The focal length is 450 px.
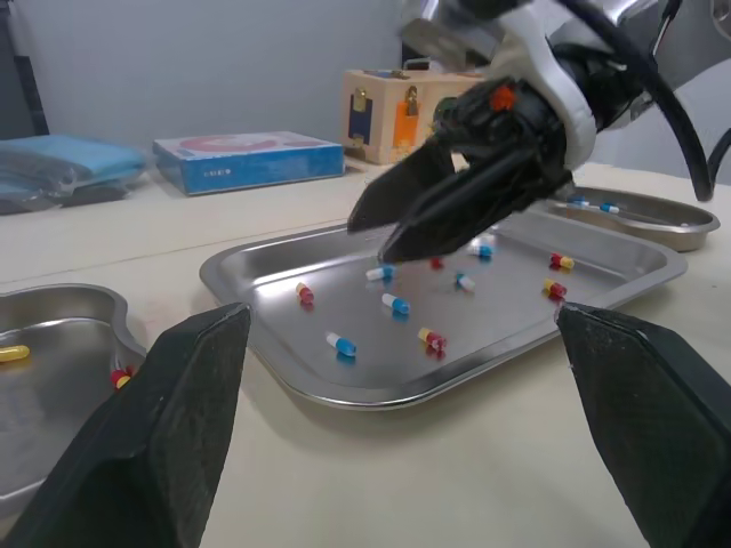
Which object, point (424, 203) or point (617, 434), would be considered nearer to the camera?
point (617, 434)

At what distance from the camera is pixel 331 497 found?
163mm

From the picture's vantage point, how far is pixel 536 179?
0.623 ft

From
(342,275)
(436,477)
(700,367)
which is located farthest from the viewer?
(342,275)

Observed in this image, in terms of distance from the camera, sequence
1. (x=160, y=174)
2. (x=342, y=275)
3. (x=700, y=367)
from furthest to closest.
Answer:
(x=160, y=174) > (x=342, y=275) > (x=700, y=367)

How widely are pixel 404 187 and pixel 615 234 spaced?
0.21m

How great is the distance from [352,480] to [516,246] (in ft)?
0.98

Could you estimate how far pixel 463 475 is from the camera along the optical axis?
0.562ft

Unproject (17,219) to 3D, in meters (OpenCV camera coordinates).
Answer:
(-0.387, -0.063, 0.496)

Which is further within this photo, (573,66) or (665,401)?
(573,66)

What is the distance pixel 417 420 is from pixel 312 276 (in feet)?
0.58

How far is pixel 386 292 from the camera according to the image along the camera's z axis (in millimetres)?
323

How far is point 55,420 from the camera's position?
0.20 m

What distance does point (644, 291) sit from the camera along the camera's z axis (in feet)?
0.91

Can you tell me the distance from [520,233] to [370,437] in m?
0.30

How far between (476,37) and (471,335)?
15.9 cm

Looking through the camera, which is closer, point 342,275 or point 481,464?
point 481,464

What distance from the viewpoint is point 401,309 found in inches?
11.63

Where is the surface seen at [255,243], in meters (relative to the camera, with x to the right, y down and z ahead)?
(-0.087, -0.025, 0.351)

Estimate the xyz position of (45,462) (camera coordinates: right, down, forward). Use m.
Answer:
(-0.126, 0.073, 0.175)

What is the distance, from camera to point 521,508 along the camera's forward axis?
15.7 centimetres

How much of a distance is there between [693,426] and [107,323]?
28.4 centimetres

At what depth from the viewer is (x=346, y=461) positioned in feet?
0.58
